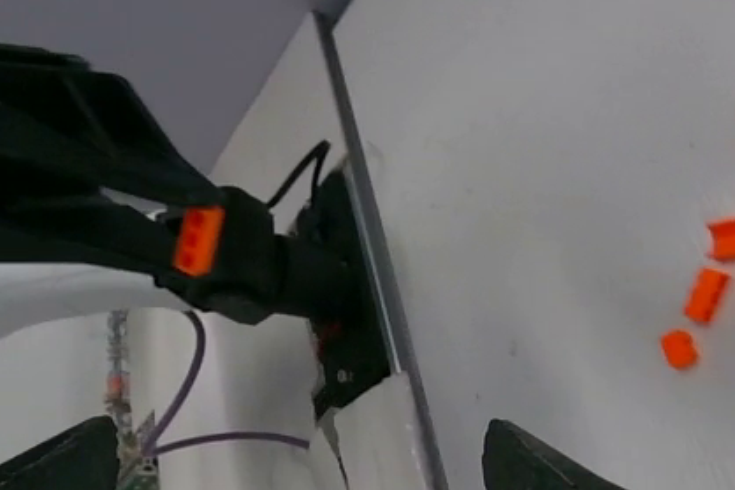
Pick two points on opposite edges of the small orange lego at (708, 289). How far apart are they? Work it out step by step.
True span: about 2.4 cm
Opposite edges: (695, 320), (717, 270)
Span in the image = sqrt((717 - 695)^2 + (320 - 270)^2) = 55 px
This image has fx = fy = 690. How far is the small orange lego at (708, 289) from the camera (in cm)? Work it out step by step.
Distance from the camera = focal length * true span / span in the image = 690 * 2.4 / 55 = 30.1 cm
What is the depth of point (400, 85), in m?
0.549
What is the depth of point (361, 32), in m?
0.609
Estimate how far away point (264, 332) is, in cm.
71.1
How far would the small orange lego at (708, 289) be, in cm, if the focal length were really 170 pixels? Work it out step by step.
Distance from the camera = focal length * true span / span in the image = 170 * 2.4 / 55 = 7.4 cm
